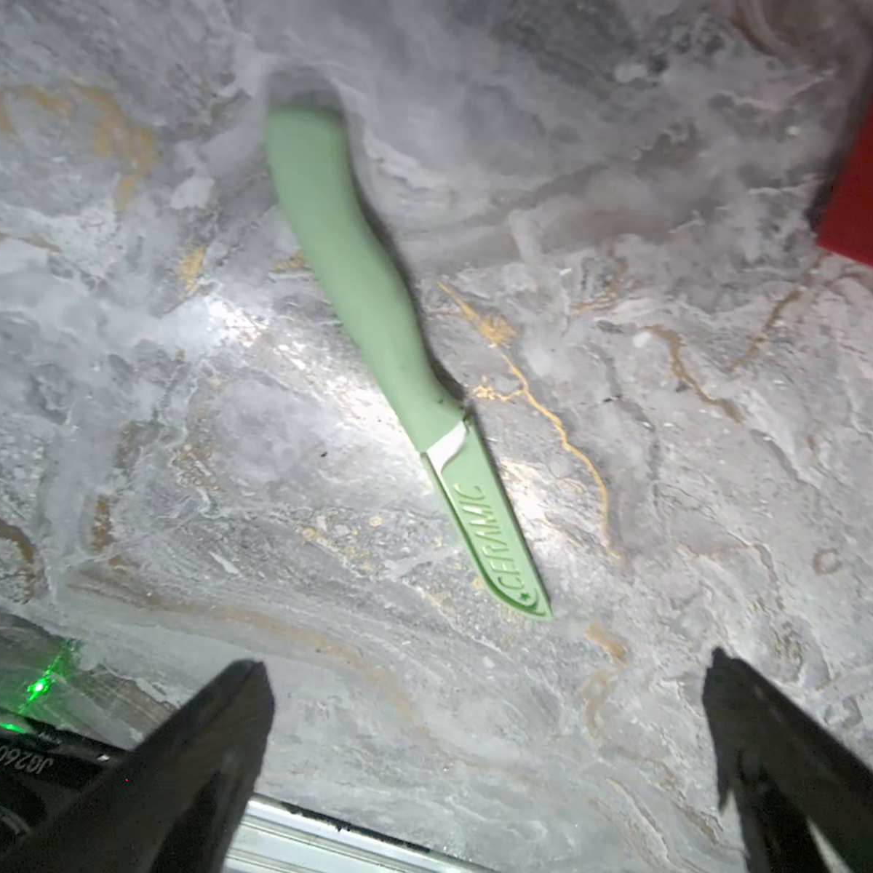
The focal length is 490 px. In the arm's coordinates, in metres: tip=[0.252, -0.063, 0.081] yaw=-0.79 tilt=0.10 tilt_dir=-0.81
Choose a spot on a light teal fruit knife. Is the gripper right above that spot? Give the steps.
Light teal fruit knife: pixel (309, 153)
Where the gripper would land: (469, 480)
Error right in the image ≈ -0.036 m
Error up in the image ≈ 0.088 m
Image right, in the arm's axes = (cos(yaw), sin(yaw)) = (cos(-0.79), sin(-0.79)) = (0.704, -0.710)
Image up, in the arm's axes = (-sin(yaw), cos(yaw)) = (0.710, 0.704)
Move = error right * image right + error up * image up = -0.036 * (0.704, -0.710) + 0.088 * (0.710, 0.704) = (0.037, 0.088) m
Goal = tip + move = (0.252, -0.063) + (0.037, 0.088) = (0.289, 0.025) m
Length of the move = sqrt(0.037^2 + 0.088^2) = 0.095 m
Lined up (within 0.02 m)? 0.095 >= 0.02, so no
